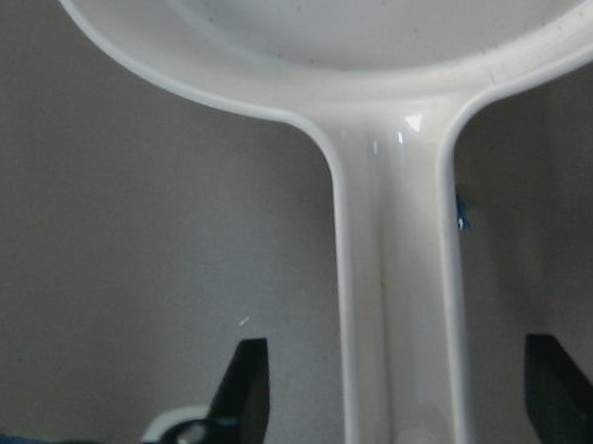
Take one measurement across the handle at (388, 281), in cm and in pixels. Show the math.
Actual span ≈ 3.3 cm
Edge pixels: (338, 285), (460, 277)
Span in pixels = √((460 - 338)² + (285 - 277)²) = 122 px
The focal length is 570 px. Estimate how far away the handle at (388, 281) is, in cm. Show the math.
Distance = focal length × actual span / span in pixels = 570 × 3.3 / 122 = 15.4 cm
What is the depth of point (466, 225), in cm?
21.3
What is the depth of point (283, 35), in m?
0.206
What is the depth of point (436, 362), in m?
0.150
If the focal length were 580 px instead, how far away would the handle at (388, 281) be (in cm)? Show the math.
Distance = focal length × actual span / span in pixels = 580 × 3.3 / 122 = 15.7 cm
